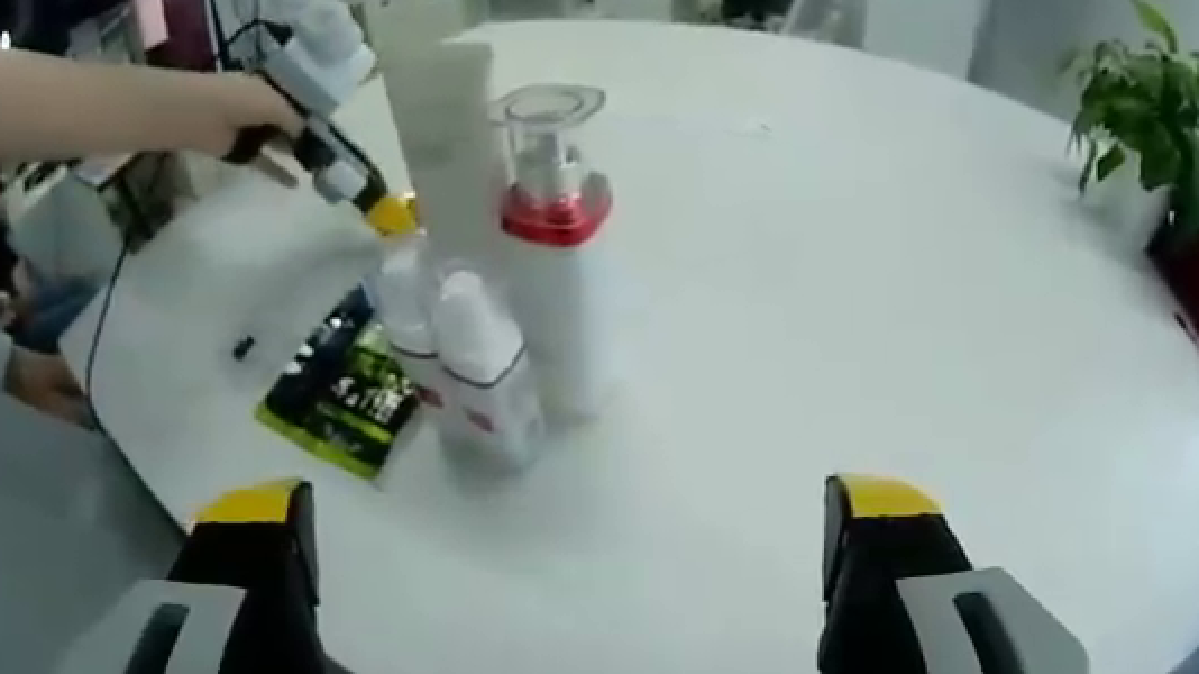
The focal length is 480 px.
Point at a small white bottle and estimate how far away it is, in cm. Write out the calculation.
Location: (495, 430)
Edges: (447, 373), (527, 364)
Size in pixels = √((527 - 447)² + (373 - 364)²) = 81 px
Physical size ≈ 3.2 cm
Depth = focal length · physical size / size in pixels = 480 · 3.2 / 81 = 19.0 cm
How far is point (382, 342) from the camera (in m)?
0.298
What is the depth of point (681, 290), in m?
0.321
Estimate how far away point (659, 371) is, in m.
0.272
